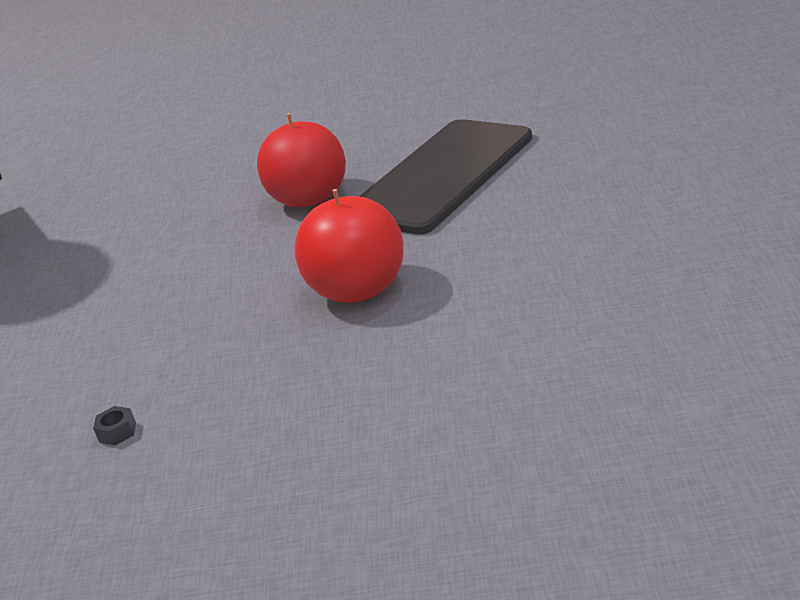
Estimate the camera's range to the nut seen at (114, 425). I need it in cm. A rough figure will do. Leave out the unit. 60
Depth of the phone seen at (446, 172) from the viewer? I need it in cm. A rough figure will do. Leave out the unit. 77
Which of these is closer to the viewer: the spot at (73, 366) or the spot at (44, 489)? spot at (44, 489)
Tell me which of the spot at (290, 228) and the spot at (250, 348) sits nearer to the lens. spot at (250, 348)
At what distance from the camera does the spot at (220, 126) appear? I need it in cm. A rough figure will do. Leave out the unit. 94
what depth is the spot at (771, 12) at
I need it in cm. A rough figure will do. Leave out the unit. 93
